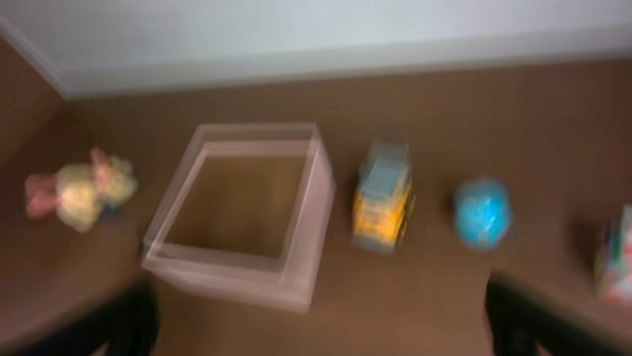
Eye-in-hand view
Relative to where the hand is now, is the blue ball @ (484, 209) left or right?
right
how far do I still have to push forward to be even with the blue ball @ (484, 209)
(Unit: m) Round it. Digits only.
0.24
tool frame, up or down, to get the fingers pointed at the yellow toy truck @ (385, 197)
down
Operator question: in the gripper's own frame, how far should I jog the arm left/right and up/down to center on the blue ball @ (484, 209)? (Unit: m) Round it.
right: 0.19 / down: 0.11
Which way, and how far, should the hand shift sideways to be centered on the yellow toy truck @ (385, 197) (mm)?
right: 85
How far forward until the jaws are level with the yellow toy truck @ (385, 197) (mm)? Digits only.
270
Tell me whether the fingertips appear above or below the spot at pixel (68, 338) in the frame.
above
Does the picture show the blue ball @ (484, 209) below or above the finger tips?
above
